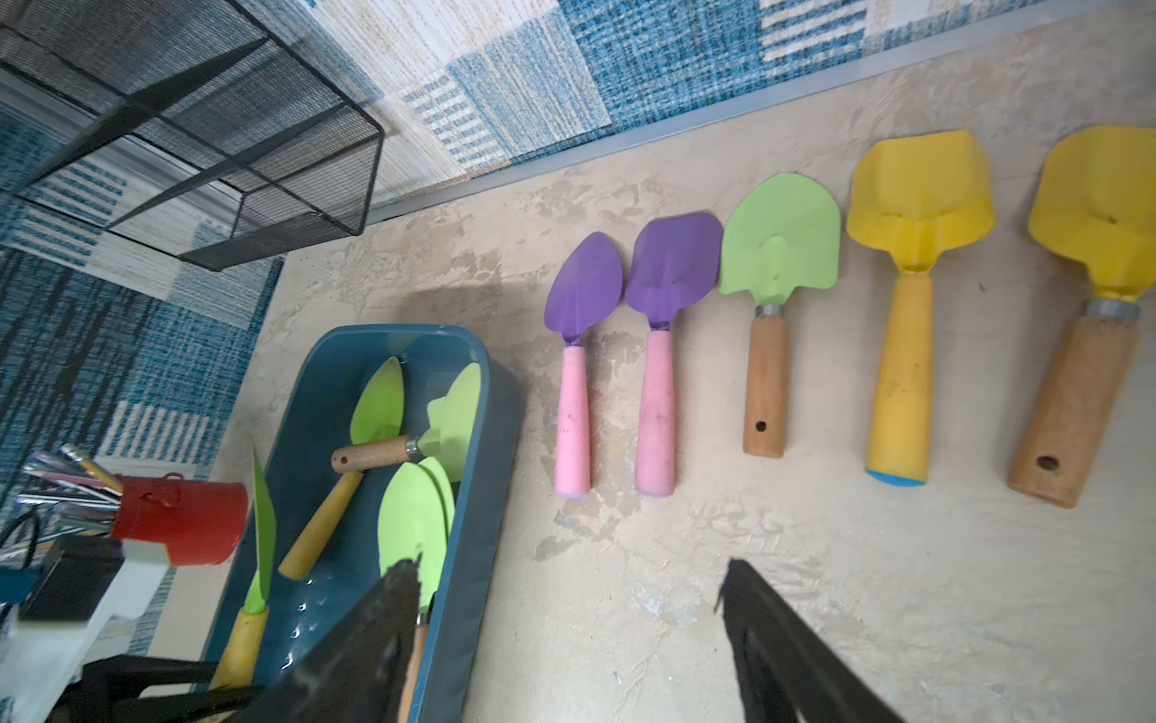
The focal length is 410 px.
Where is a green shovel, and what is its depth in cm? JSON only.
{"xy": [778, 238], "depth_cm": 27.2}
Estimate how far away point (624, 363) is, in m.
0.316
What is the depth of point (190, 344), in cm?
62.8
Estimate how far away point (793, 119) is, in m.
0.308
